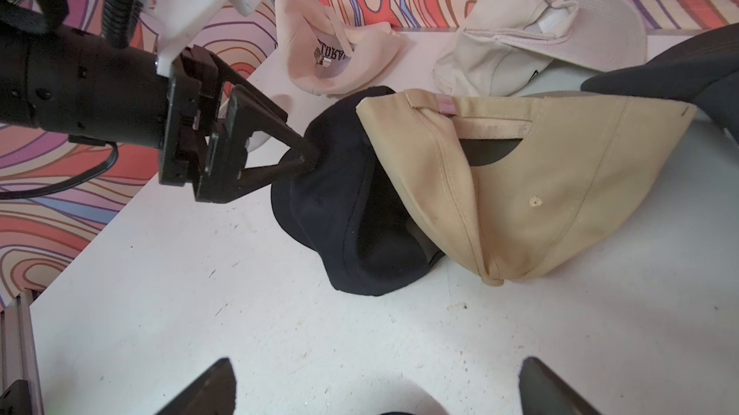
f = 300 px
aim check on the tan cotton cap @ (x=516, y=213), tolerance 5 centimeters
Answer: No
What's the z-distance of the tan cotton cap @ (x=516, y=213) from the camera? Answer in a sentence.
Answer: In camera coordinates, the tan cotton cap @ (x=516, y=213) has a depth of 24.1 centimeters.
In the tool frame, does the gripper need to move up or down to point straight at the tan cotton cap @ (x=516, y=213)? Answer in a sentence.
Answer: For pointing at the tan cotton cap @ (x=516, y=213), the required vertical shift in the end effector's frame is down.
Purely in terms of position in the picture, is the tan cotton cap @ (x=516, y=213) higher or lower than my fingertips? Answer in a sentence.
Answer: The tan cotton cap @ (x=516, y=213) is higher in the picture.
